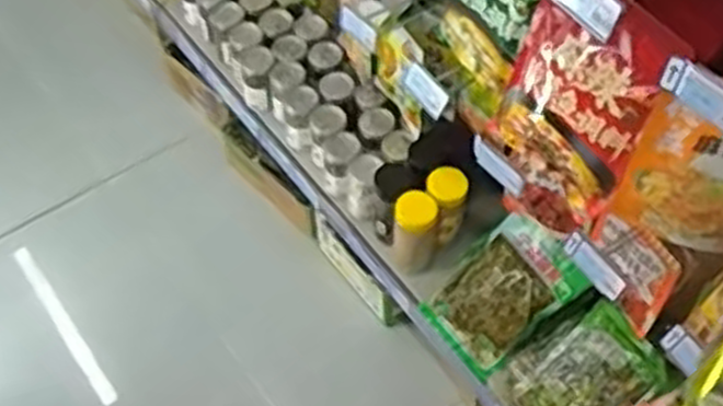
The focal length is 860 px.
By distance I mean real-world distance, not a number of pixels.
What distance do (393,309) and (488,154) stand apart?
55.4 centimetres

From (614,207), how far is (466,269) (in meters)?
0.45

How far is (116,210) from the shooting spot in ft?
6.07

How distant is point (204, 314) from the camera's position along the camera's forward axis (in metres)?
1.83

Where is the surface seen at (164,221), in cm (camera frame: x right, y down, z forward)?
(-41.1, 4.0, 183.7)

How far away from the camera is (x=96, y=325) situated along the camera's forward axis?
1.81 m

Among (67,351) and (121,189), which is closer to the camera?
(67,351)

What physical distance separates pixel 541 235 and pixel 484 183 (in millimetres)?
193

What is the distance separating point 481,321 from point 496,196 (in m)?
0.24

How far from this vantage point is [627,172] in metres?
0.96

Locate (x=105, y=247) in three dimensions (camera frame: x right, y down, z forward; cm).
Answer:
(-53.2, 9.5, 183.2)

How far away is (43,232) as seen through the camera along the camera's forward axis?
5.974 feet

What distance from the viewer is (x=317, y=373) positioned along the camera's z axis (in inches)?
68.70

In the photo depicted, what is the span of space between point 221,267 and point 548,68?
1.02 meters

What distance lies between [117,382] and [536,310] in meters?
0.93

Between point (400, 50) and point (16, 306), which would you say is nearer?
point (400, 50)

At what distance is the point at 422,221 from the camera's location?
1373 mm

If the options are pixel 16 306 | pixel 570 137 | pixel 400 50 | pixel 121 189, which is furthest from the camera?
pixel 121 189

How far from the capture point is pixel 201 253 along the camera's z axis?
1827 mm

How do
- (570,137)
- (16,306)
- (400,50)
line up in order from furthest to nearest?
(16,306) > (400,50) > (570,137)

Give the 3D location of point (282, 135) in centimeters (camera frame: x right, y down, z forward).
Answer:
(-15.0, -12.9, 166.6)

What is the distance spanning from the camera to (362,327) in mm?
1705

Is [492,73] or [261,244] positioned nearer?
[492,73]
